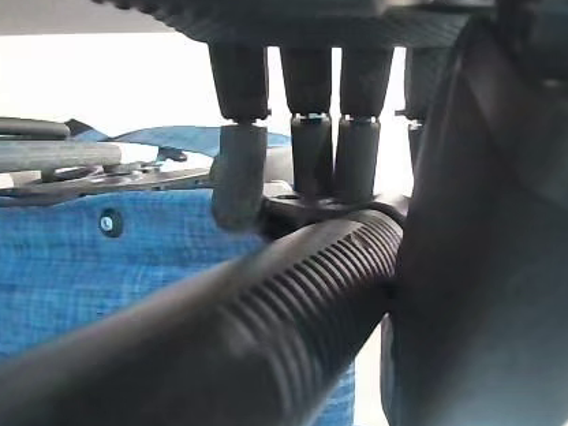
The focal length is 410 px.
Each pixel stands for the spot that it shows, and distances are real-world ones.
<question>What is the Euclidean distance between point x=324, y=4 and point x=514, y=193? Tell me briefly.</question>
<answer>They're about 41 mm apart.</answer>
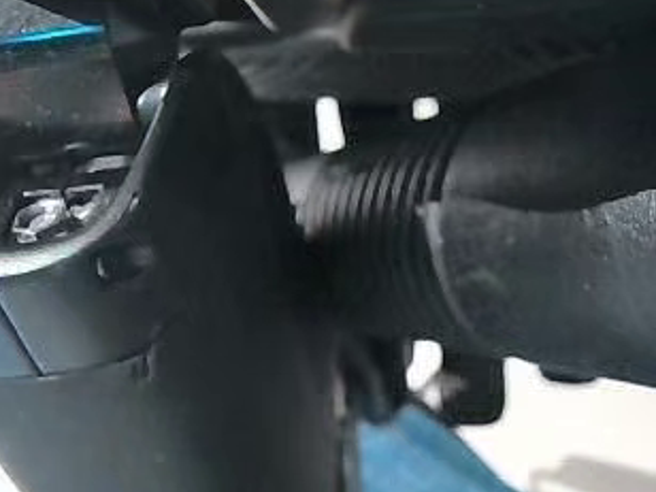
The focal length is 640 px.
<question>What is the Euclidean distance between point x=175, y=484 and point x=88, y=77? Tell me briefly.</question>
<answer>They're about 47 mm apart.</answer>
